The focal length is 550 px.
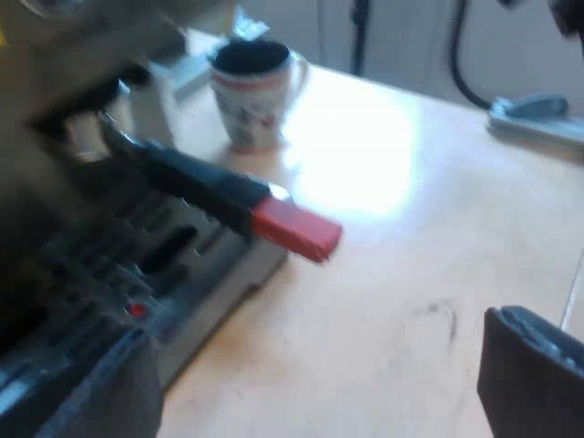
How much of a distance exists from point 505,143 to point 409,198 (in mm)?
152

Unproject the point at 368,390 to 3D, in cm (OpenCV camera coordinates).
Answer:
(4.7, 10.8, 38.2)

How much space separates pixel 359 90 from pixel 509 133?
0.185 metres

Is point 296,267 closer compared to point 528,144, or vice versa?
point 296,267

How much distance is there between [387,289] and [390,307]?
1.9cm

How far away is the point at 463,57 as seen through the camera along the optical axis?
1.356 m

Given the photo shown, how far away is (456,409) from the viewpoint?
374 mm

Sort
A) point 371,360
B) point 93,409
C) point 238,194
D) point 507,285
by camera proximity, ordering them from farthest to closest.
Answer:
point 507,285
point 371,360
point 238,194
point 93,409

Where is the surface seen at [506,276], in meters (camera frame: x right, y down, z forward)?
(0.173, 0.036, 0.464)

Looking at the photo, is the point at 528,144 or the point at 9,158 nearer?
the point at 9,158

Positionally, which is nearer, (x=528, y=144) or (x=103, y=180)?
(x=103, y=180)

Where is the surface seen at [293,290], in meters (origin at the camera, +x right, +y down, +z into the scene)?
(-0.005, 0.047, 0.447)

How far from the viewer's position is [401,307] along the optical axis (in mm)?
438

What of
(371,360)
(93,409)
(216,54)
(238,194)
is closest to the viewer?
(93,409)

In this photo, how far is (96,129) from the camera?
33.9 cm

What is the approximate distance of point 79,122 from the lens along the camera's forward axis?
0.330m

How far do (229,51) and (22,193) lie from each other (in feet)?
0.887

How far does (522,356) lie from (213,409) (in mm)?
302

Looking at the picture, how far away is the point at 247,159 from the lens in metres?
0.579

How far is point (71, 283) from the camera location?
0.372 meters

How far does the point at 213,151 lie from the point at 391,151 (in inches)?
7.50

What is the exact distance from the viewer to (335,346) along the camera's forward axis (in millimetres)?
408

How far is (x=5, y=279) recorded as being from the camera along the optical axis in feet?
1.222
